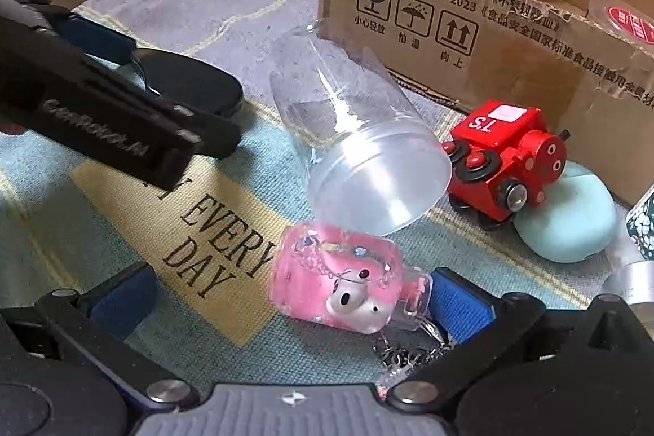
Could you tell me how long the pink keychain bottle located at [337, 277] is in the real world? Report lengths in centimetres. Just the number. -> 5
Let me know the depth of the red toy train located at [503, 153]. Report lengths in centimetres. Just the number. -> 15
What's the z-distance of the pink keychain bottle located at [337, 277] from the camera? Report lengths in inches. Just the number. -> 5
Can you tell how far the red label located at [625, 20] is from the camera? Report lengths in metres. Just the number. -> 0.20
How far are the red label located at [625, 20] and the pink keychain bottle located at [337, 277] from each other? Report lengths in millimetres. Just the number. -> 259
